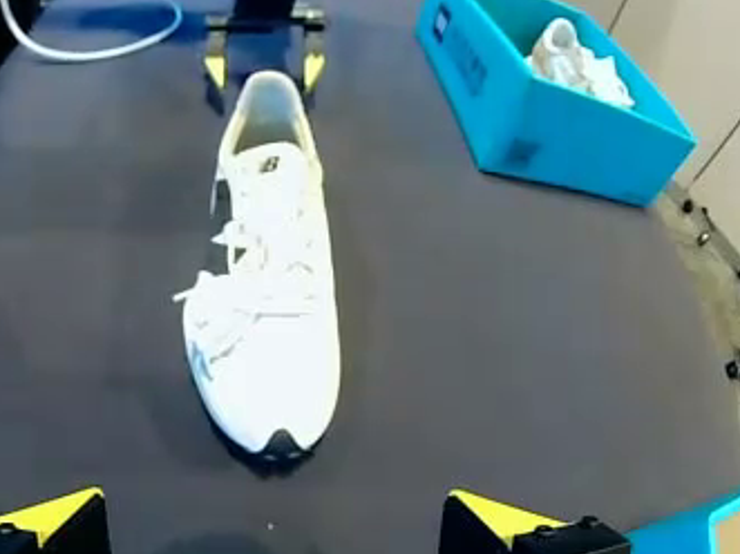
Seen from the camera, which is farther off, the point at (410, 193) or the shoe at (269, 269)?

Between the shoe at (269, 269) and the point at (410, 193), the one that lies farther from the camera is the point at (410, 193).

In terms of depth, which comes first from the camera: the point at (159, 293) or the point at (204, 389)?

Between the point at (159, 293) and the point at (204, 389), the one more in the foreground is the point at (204, 389).

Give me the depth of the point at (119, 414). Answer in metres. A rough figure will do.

Looking through the camera, the point at (119, 414) is about 0.29 m away.

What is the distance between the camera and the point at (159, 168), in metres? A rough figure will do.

Looking through the camera, the point at (159, 168) is about 0.42 m away.

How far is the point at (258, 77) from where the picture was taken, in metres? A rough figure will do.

The distance between the lens and the point at (258, 77) is 0.34 m.

